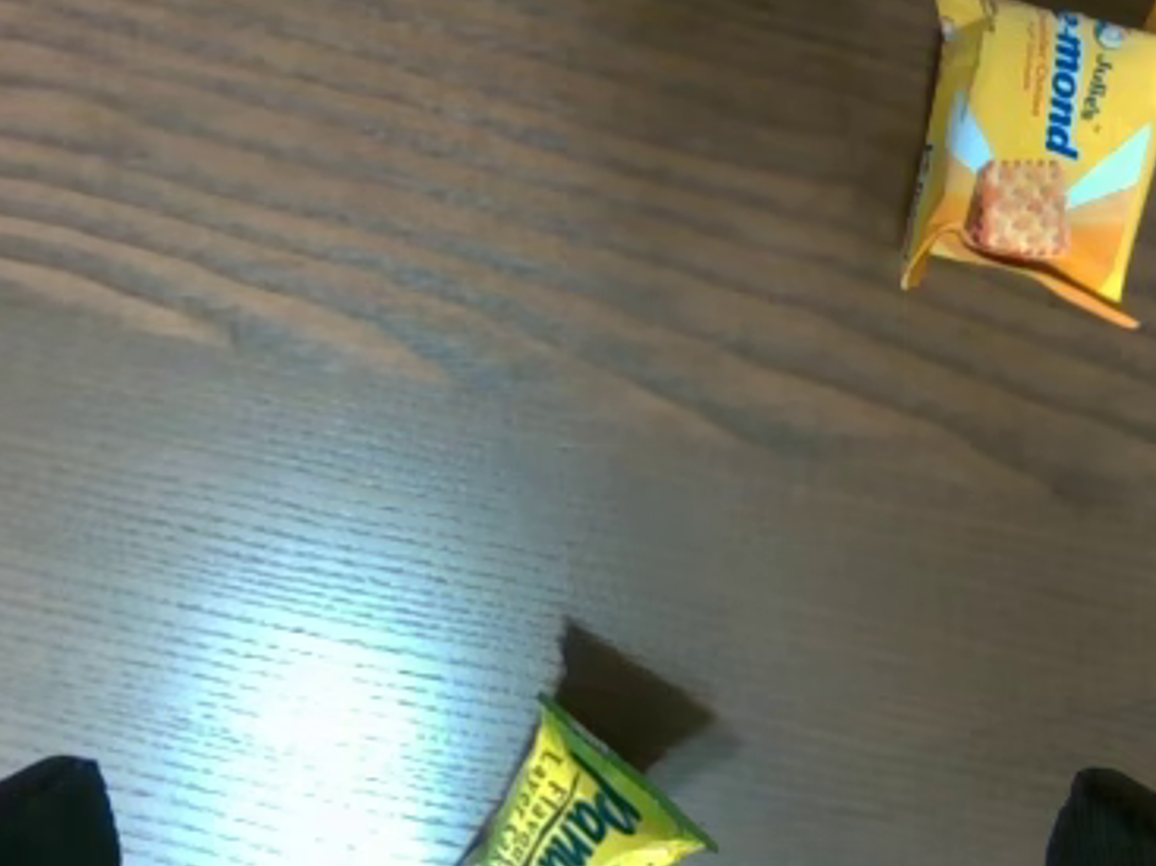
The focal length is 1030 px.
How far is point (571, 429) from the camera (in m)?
0.27
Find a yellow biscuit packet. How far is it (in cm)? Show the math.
Pixel: (1059, 80)
Edges: (1031, 277), (1060, 14)
Size in the image = sqrt((1060 - 1031)^2 + (277 - 14)^2) = 265 px
Real size ≈ 5.9 cm
Distance from the camera = focal length * real size / size in the image = 1030 * 5.9 / 265 = 22.9 cm
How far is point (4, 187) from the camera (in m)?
0.26
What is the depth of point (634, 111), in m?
0.26
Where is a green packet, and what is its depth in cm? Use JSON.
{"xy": [584, 832], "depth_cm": 24.8}
